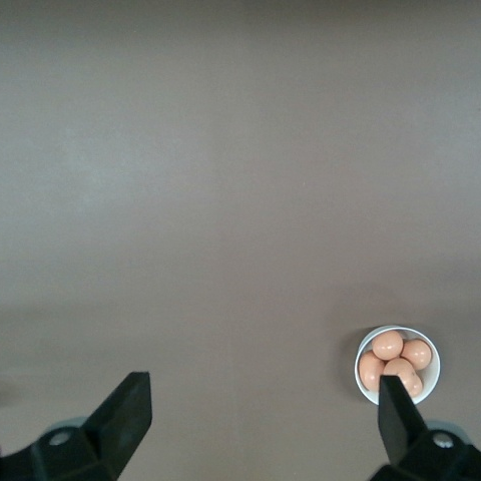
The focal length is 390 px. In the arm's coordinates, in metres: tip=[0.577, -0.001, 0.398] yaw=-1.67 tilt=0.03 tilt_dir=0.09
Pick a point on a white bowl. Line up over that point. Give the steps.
White bowl: pixel (428, 375)
Where the gripper would land: (285, 260)
Error right in the picture ≈ 0.196 m
Error up in the picture ≈ -0.158 m
Picture right, in the arm's axes = (cos(yaw), sin(yaw)) = (cos(-1.67), sin(-1.67)) = (-0.099, -0.995)
Picture up, in the arm's axes = (-sin(yaw), cos(yaw)) = (0.995, -0.099)
Move = error right * picture right + error up * picture up = 0.196 * (-0.099, -0.995) + (-0.158) * (0.995, -0.099) = (-0.177, -0.179) m
Goal = tip + move = (0.577, -0.001) + (-0.177, -0.179) = (0.400, -0.180) m
Distance to move = sqrt((-0.177)^2 + (-0.179)^2) = 0.252 m
Already lined up (within 0.02 m)? 0.252 >= 0.02, so no
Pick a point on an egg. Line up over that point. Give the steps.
Egg: pixel (388, 343)
Where the gripper would land: (285, 260)
Error right in the picture ≈ 0.136 m
Error up in the picture ≈ -0.107 m
Picture right, in the arm's axes = (cos(yaw), sin(yaw)) = (cos(-1.67), sin(-1.67)) = (-0.099, -0.995)
Picture up, in the arm's axes = (-sin(yaw), cos(yaw)) = (0.995, -0.099)
Move = error right * picture right + error up * picture up = 0.136 * (-0.099, -0.995) + (-0.107) * (0.995, -0.099) = (-0.120, -0.125) m
Goal = tip + move = (0.577, -0.001) + (-0.120, -0.125) = (0.457, -0.126) m
Distance to move = sqrt((-0.120)^2 + (-0.125)^2) = 0.173 m
Already lined up (within 0.02 m)? 0.173 >= 0.02, so no
